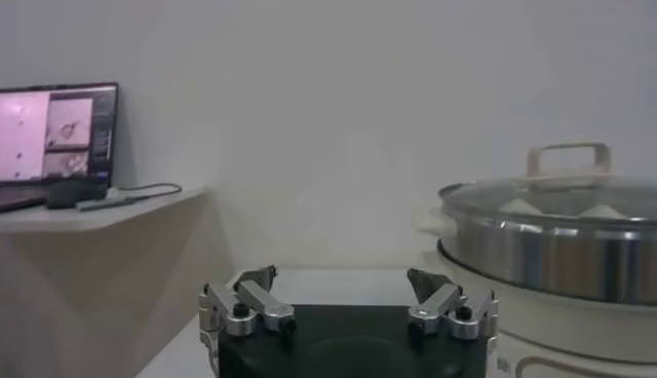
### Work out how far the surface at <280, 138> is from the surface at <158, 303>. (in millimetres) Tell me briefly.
Around 541 millimeters.

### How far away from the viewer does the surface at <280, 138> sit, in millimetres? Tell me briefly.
Depth: 775 millimeters.

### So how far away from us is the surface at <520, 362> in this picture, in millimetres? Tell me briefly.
Roughly 348 millimeters.

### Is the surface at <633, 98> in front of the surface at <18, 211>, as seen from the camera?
no

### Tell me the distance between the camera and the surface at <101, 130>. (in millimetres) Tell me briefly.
Approximately 798 millimeters.

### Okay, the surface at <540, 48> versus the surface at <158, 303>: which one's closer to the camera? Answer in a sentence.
The surface at <540, 48> is nearer the lens.

